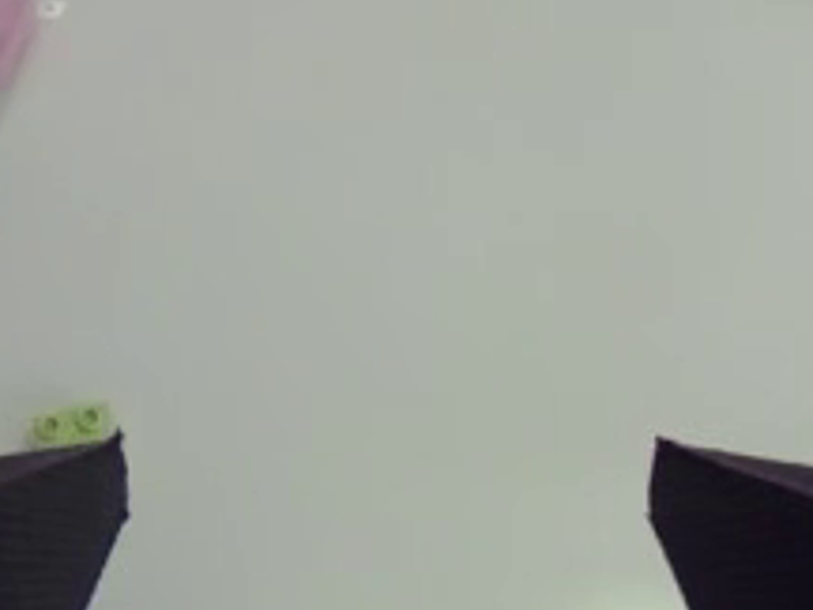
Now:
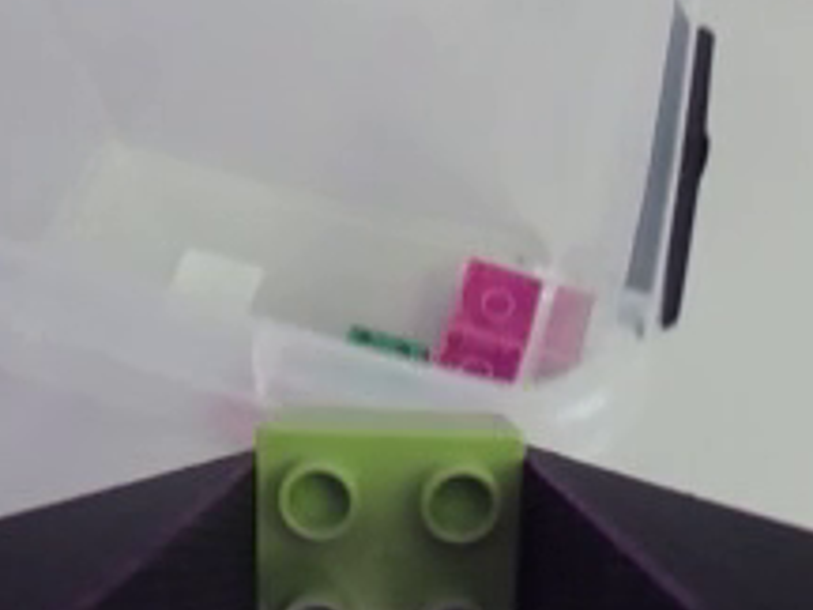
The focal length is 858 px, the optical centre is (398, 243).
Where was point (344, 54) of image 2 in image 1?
out of view
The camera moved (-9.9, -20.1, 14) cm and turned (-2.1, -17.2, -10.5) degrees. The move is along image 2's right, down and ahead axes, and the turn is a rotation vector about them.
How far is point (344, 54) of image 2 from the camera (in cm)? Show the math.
Match in image 1: out of view, so can't triangulate
Depth ≈ 33.5 cm
